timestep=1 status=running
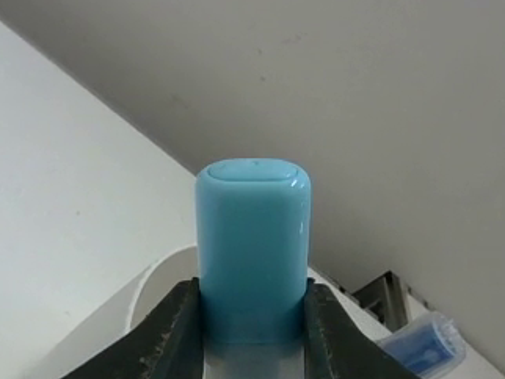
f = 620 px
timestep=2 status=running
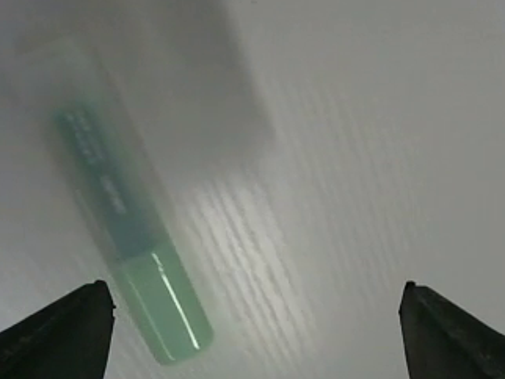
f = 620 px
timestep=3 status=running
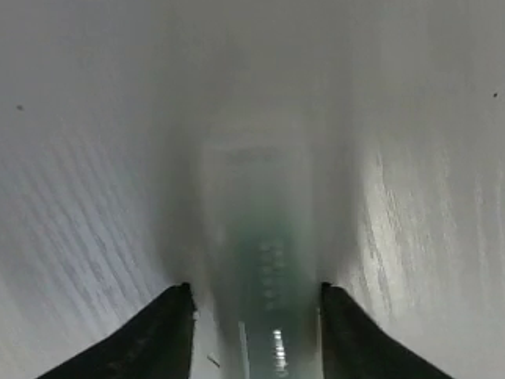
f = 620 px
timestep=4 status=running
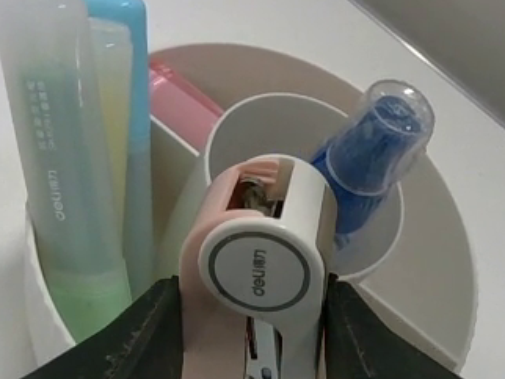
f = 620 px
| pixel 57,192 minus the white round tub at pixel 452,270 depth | -2.4 inches |
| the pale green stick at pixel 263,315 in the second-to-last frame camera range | 5.5 inches |
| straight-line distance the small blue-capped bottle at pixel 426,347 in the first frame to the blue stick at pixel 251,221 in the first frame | 3.9 inches |
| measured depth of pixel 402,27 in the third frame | 4.9 inches |
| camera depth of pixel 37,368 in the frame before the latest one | 6.2 inches |
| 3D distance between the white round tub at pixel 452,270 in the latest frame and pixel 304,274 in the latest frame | 4.5 inches |
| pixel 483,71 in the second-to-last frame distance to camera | 5.1 inches |
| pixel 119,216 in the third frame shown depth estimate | 5.6 inches |
